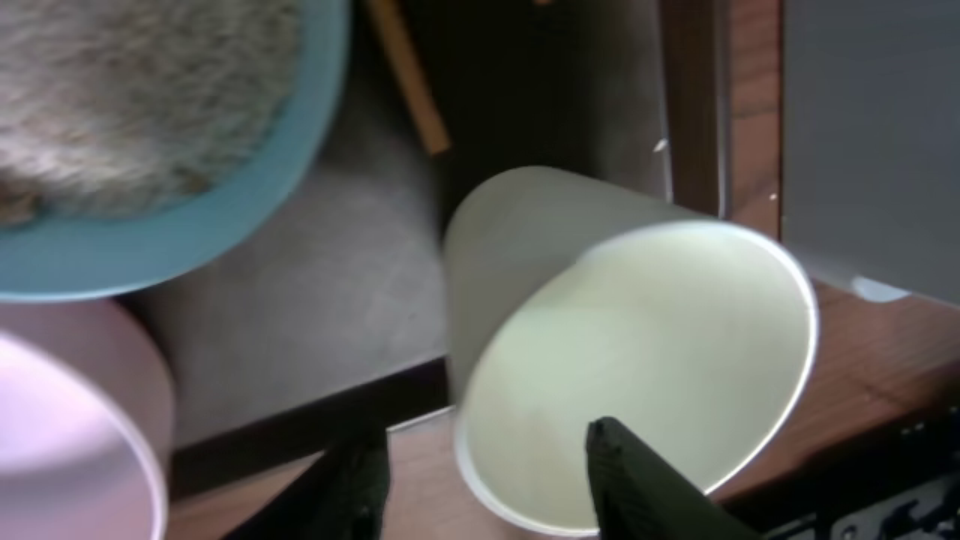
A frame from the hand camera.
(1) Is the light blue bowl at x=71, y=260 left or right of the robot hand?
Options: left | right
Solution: left
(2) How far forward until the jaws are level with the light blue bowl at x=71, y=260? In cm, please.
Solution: 2.2 centimeters
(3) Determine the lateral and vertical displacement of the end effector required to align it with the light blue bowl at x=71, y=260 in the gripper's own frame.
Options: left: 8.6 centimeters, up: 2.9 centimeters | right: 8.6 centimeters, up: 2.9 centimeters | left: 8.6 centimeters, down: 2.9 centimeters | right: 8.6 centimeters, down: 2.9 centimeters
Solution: left: 8.6 centimeters, up: 2.9 centimeters
